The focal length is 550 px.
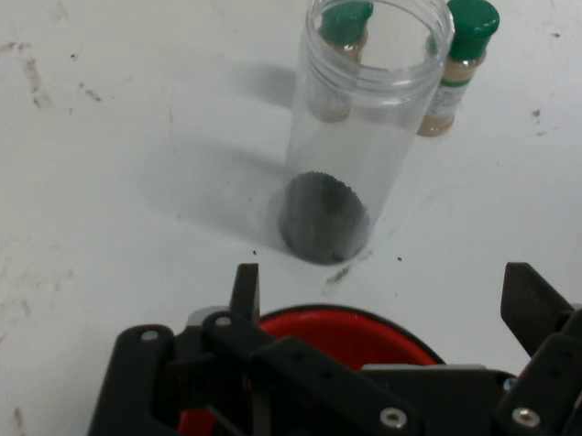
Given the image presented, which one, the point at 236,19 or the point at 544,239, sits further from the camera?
the point at 236,19

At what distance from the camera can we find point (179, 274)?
0.36 m

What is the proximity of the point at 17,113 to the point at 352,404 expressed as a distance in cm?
39.4

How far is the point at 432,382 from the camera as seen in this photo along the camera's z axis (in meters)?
0.12

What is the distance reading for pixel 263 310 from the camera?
0.35m

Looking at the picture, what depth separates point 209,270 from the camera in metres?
0.36

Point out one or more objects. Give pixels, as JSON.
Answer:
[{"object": "clear jar", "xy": [364, 136]}]

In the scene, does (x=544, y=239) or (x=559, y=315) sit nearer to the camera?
(x=559, y=315)

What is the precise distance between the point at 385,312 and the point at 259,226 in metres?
0.10

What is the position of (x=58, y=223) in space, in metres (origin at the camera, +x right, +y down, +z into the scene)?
(-0.155, 0.003, 0.371)

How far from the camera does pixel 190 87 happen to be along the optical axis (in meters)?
0.43

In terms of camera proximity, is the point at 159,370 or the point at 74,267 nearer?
the point at 159,370

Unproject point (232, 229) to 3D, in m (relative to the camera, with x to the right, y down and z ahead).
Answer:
(-0.040, 0.008, 0.378)

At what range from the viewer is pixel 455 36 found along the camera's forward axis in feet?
1.15

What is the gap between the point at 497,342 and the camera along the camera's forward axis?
1.156 ft

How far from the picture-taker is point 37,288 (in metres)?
0.35

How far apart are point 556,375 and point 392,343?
0.18 meters

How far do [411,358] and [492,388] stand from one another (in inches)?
7.11
